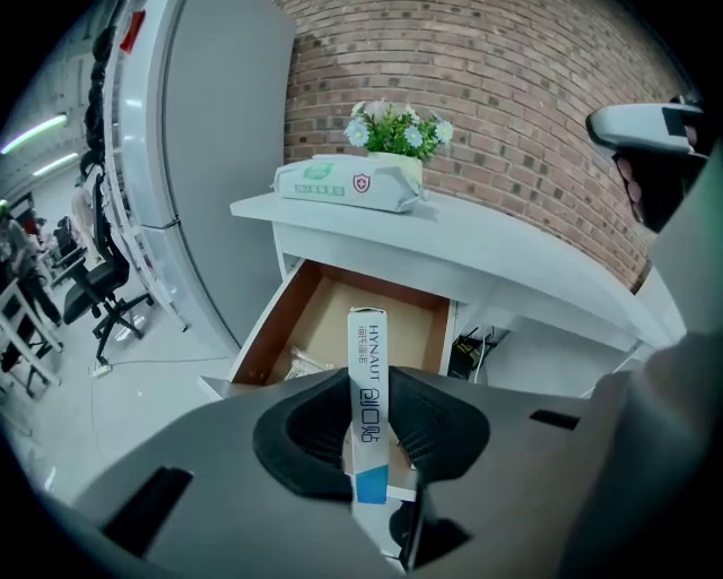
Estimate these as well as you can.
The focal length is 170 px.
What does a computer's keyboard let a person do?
It lets a person type text and enter commands.
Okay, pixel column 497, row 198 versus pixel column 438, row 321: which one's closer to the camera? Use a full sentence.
For pixel column 497, row 198 versus pixel column 438, row 321, closer to the camera is pixel column 438, row 321.
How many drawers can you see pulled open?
I can see one open drawer.
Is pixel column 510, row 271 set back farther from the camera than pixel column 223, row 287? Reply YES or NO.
NO
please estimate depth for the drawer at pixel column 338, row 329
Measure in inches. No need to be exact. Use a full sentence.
The drawer at pixel column 338, row 329 lies at roughly 14 inches from the camera.
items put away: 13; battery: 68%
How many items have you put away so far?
I have put away 13 items so far.
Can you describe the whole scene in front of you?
I'm holding a slim box between my gripper fingers above an open drawer in a white table. A pack and a pot of flowers sit on the tabletop against a brick wall. A tall grey unit stands to the left, with a room containing chairs beyond it.
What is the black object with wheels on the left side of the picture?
An office chair
